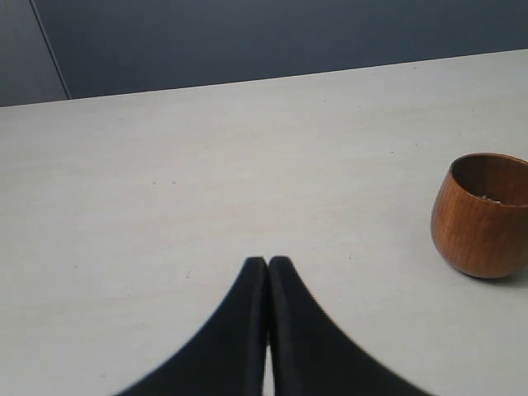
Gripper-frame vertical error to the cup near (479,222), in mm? Go 52 mm down.
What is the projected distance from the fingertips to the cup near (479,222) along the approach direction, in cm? About 14.7 cm, forward only.
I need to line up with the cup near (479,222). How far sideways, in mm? About 144 mm right, I think.
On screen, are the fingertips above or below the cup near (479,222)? In the photo, the fingertips are below the cup near (479,222).
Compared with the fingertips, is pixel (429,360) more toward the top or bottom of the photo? Pixel (429,360) is closer to the bottom edge than the fingertips.
